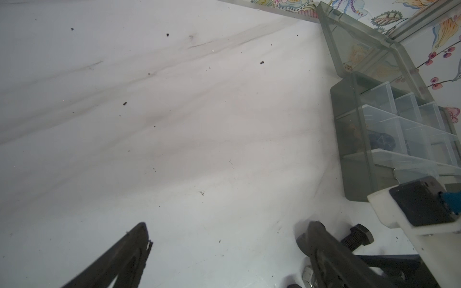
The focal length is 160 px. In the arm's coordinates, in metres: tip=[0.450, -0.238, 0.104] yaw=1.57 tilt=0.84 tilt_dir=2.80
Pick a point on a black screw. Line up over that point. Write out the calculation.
Black screw: at (360, 237)
Where the gripper would land: (199, 215)
Gap right in the picture ≈ 0.220 m
Gap up in the picture ≈ -0.034 m
Picture right, in the arm's axes = (cos(yaw), sin(yaw)) = (cos(1.57), sin(1.57)) = (0.001, 1.000)
Picture up, in the arm's axes = (-sin(yaw), cos(yaw)) = (-1.000, 0.001)
Move = gap right · picture right + gap up · picture up = 0.220 · (0.001, 1.000) + (-0.034) · (-1.000, 0.001) = (0.034, 0.220) m
Goal = tip + move = (0.450, -0.238) + (0.034, 0.220) = (0.484, -0.018) m
Length of the move = √(0.034² + 0.220²) = 0.223 m
Lined up already (within 0.02 m)? 0.223 ≥ 0.02, so no
